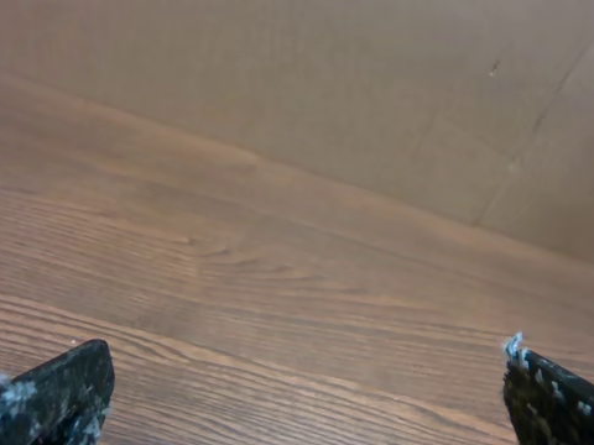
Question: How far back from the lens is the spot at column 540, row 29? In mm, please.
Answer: It's roughly 508 millimetres from the lens.

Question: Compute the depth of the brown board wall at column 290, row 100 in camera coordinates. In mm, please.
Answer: About 580 millimetres from the camera.

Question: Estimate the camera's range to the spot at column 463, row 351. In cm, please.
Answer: Estimated at 37.4 centimetres.

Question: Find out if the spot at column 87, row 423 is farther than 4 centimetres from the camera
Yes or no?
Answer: yes

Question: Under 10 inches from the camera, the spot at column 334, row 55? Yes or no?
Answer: no

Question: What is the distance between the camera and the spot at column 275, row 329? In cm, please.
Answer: That's 33.1 centimetres.

